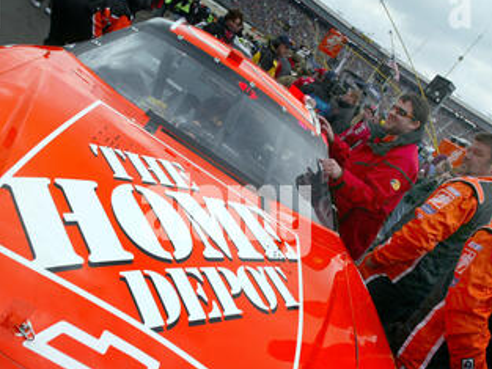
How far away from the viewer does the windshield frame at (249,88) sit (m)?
Around 2.3 meters.
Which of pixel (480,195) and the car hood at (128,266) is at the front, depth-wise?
The car hood at (128,266).
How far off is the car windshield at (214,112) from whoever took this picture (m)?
Around 2.1 meters.
